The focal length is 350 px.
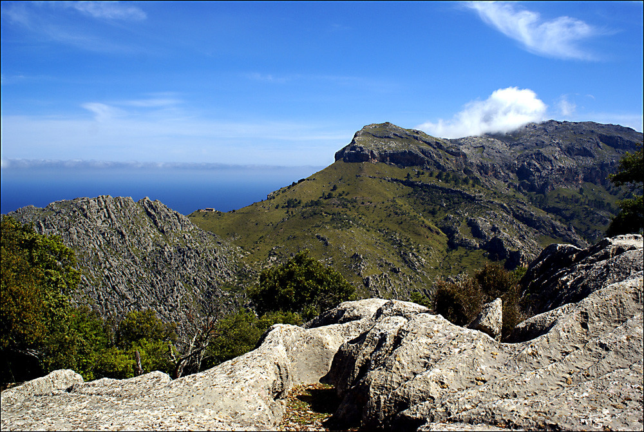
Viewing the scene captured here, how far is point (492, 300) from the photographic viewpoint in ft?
73.8

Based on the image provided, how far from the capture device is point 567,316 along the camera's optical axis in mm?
12234

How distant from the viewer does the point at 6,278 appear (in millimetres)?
19938

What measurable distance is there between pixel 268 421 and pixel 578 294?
49.5ft

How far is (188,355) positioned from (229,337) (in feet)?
23.2

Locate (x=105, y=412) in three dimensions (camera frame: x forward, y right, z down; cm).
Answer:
(1173, -731, 665)

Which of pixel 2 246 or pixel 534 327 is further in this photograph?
pixel 2 246

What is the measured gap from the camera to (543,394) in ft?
30.9

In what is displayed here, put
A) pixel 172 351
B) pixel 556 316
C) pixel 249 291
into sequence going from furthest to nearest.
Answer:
pixel 249 291
pixel 172 351
pixel 556 316

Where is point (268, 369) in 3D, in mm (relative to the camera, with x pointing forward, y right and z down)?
(13938, -2160, 6168)

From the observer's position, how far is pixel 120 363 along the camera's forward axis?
2709 centimetres

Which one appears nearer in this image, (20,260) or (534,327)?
(534,327)

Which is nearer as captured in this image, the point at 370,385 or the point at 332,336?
the point at 370,385

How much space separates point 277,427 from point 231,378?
2.54 meters

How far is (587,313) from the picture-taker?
12.2m

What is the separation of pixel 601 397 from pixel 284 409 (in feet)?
33.5

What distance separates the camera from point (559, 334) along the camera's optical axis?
11469 mm

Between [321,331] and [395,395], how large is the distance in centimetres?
880

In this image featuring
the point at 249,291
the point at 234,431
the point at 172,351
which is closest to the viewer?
the point at 234,431

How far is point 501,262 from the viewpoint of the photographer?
27562mm

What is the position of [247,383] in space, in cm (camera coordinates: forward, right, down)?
(1287, -276, 622)

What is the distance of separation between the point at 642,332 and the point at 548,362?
2.93m

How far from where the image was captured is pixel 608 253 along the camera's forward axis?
1881 centimetres
